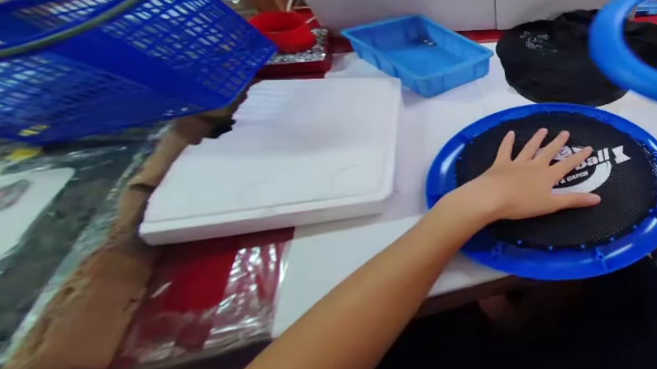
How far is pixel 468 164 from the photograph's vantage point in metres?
0.437

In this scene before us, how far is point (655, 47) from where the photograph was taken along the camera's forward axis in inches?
16.62

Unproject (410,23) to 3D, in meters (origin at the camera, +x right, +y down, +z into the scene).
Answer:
(0.076, -0.340, 0.627)

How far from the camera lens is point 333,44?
0.702 metres

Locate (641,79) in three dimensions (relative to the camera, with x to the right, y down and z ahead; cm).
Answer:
(24.6, -11.0, 25.7)

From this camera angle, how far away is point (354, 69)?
2.070ft

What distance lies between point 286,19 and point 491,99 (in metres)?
0.345

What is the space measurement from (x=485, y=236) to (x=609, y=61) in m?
0.267

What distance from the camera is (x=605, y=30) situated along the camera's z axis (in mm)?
300

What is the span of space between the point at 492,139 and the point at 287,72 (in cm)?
81.4

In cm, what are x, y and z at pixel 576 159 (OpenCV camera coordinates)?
(24.2, -1.2, 39.0)

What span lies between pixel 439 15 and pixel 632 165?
1.594 feet

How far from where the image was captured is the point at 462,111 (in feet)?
1.734

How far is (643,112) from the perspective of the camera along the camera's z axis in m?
0.408

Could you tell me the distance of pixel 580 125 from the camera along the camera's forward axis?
41.9cm

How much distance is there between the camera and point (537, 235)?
0.358m
